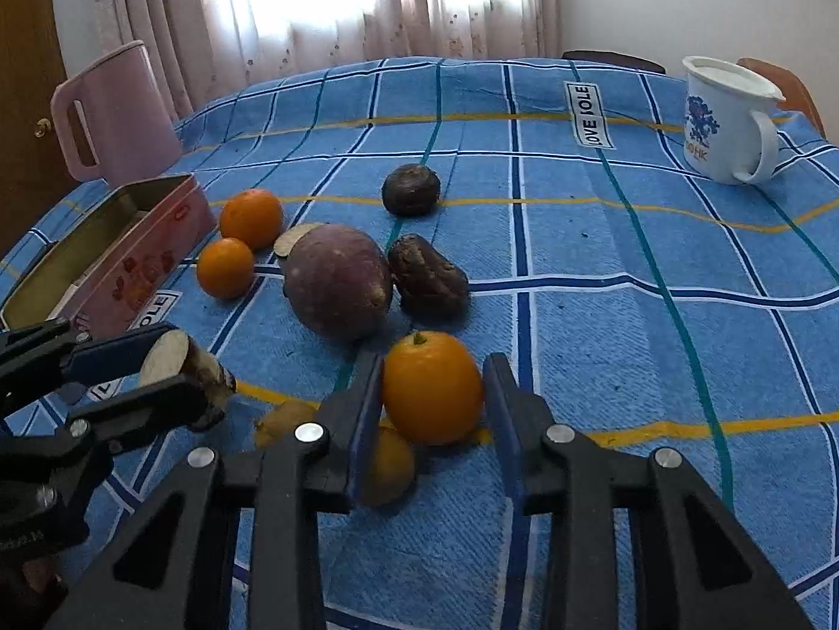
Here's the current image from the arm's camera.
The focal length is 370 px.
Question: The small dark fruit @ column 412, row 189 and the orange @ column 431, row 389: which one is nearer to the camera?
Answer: orange

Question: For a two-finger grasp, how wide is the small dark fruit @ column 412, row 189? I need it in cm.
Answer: 3.8

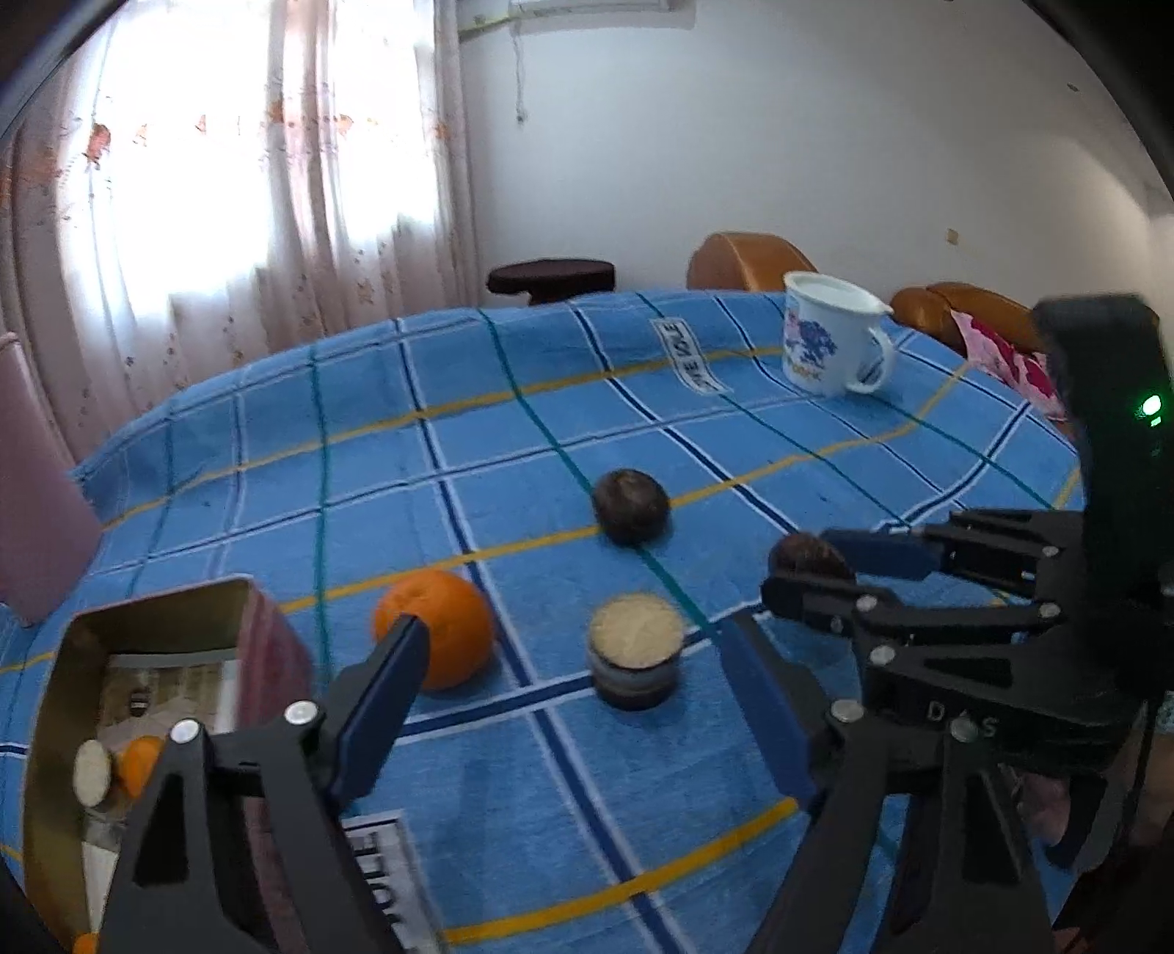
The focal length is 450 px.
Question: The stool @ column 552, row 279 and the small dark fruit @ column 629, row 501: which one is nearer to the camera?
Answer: small dark fruit

